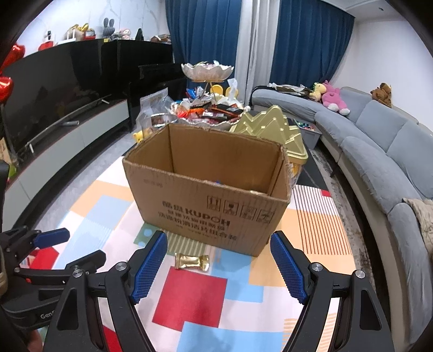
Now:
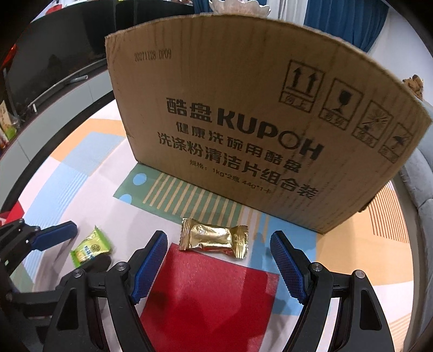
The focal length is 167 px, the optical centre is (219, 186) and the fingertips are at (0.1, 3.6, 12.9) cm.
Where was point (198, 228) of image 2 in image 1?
[183, 257]
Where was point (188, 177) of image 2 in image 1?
[175, 231]
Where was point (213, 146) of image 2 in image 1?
[186, 220]
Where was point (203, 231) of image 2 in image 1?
[185, 258]
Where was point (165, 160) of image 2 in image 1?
[162, 223]
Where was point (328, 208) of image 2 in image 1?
[247, 244]
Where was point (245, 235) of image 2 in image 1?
[207, 259]
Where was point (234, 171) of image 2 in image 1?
[197, 230]
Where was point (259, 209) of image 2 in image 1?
[215, 245]
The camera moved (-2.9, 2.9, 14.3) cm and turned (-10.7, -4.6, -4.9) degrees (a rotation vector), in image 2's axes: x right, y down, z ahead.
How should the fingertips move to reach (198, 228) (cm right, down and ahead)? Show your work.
In image 1: (183, 257)
Lens distortion: small
Corrected for the turn = (183, 257) rotated by (10.7, 4.6, 4.9) degrees = (194, 219)
Disparity in y = 219 - 228 = -9 px, too small to triangulate
Estimated depth ≈ 13.4 cm
Right of the camera = (x - centre x) · depth / focal length = (198 - 219) · 13.4 / 167 = -1.7 cm
Down from the camera = (y - centre y) · depth / focal length = (228 - 186) · 13.4 / 167 = 3.4 cm
Offset = (right, down, depth) - fingertips = (-1.7, 3.4, 13.4) - (0.1, 3.6, 12.9) = (-1.8, -0.2, 0.5) cm
Between the fingers? maybe
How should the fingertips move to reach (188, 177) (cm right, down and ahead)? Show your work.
In image 1: (175, 231)
Lens distortion: too large to triangulate
Estimated depth ≈ 16.3 cm
Right of the camera = (x - centre x) · depth / focal length = (188 - 219) · 16.3 / 167 = -3.0 cm
Down from the camera = (y - centre y) · depth / focal length = (177 - 186) · 16.3 / 167 = -0.9 cm
Offset = (right, down, depth) - fingertips = (-3.0, -0.9, 16.3) - (0.1, 3.6, 12.9) = (-3.1, -4.5, 3.4) cm
Between the fingers? no
